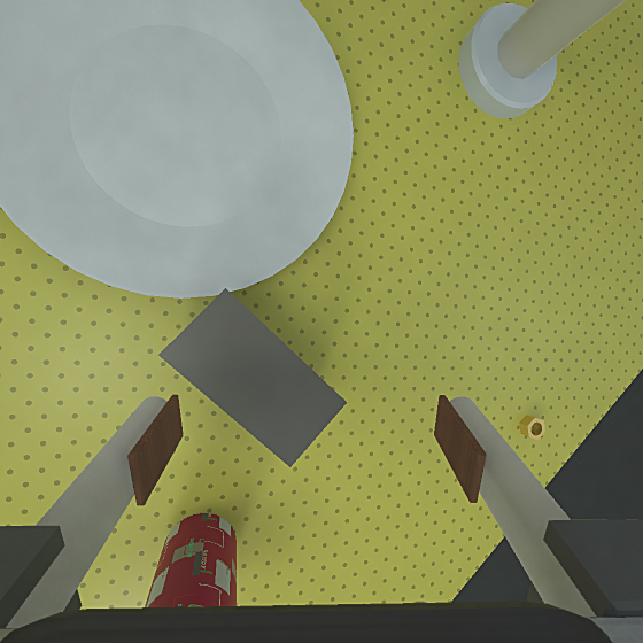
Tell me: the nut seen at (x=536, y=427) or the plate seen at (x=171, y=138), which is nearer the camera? plate
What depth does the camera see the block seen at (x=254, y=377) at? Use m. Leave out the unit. 0.203
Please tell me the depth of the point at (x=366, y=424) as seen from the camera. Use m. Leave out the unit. 0.302
